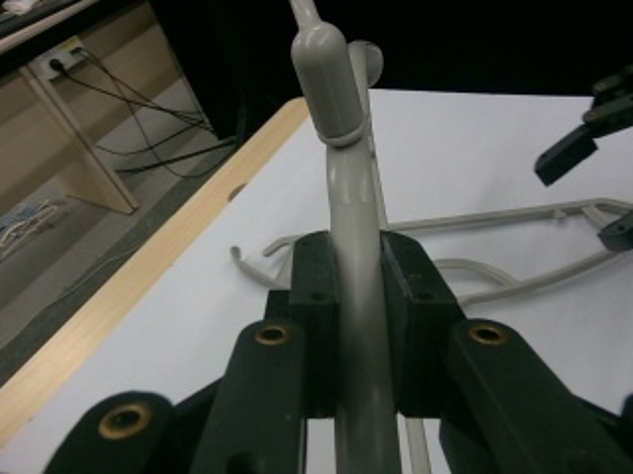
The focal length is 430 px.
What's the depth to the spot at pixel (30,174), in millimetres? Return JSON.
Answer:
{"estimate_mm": 1529}
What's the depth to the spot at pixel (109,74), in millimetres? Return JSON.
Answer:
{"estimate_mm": 1576}
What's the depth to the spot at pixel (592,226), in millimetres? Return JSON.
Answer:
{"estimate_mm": 387}
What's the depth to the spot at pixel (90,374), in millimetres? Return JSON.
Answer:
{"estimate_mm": 426}
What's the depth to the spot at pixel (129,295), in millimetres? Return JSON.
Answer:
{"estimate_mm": 520}
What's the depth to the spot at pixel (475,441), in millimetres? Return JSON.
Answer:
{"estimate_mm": 65}
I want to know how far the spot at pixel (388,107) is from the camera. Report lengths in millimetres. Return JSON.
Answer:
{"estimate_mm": 620}
